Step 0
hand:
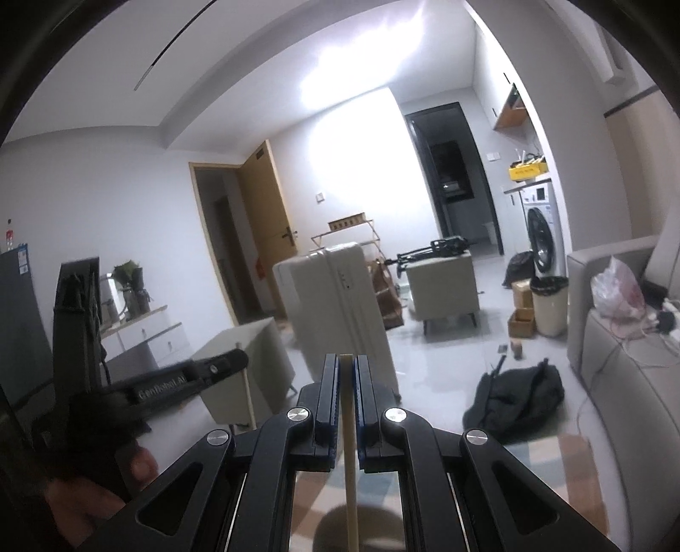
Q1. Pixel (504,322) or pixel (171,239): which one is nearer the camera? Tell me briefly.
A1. Pixel (504,322) is nearer the lens.

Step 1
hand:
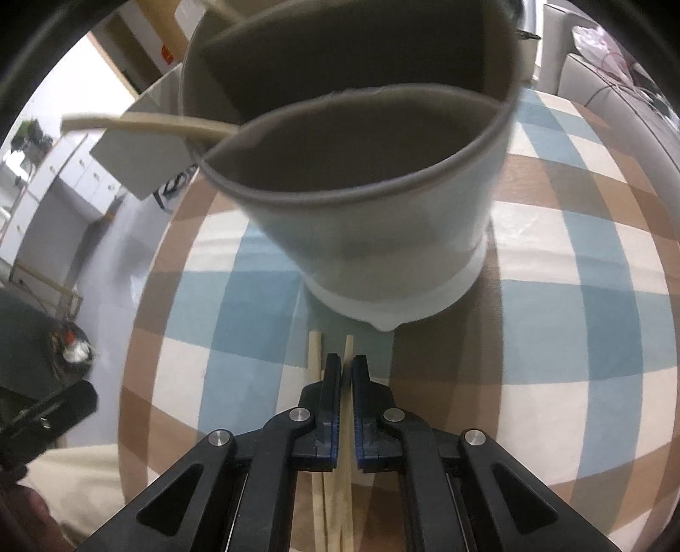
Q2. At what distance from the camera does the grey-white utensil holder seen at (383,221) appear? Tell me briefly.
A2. Its depth is about 6 centimetres.

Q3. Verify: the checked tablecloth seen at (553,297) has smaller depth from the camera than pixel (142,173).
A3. yes

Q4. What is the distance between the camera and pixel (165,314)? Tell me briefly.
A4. Somewhere near 19 centimetres.

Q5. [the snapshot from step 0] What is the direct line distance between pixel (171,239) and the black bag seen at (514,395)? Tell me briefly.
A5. approx 272 centimetres

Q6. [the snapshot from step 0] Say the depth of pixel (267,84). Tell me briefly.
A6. 171 centimetres.

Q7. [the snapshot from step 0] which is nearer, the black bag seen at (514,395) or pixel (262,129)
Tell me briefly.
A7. The black bag seen at (514,395) sits closer.

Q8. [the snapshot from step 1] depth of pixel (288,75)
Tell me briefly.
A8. About 7 centimetres from the camera.

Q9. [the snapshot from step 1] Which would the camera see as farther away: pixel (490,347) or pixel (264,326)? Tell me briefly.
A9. The farther one is pixel (264,326).

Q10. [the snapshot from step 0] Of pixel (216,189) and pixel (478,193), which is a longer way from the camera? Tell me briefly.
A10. I think pixel (216,189).

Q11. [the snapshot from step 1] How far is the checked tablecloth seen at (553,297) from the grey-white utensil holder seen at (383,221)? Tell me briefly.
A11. It's about 14 centimetres.

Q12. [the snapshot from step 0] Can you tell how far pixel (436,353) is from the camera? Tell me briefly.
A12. Estimated at 144 centimetres.

